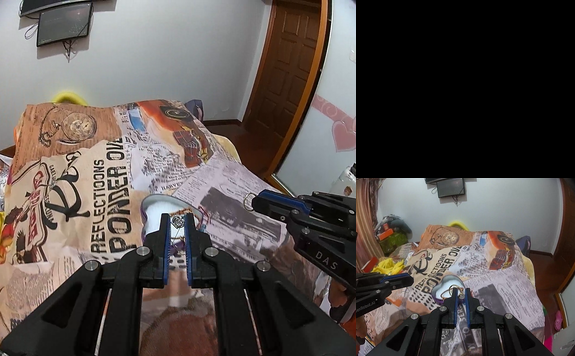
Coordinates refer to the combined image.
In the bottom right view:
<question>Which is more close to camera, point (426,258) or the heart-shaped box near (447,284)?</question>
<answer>the heart-shaped box near (447,284)</answer>
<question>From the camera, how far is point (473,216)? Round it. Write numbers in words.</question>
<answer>one hundred twenty-four centimetres</answer>
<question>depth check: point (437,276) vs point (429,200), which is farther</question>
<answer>point (429,200)</answer>
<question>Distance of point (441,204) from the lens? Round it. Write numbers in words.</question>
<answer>one hundred fourteen centimetres</answer>
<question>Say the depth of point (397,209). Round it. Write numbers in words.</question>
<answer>one hundred thirteen centimetres</answer>
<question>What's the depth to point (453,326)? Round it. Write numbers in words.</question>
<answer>six centimetres</answer>
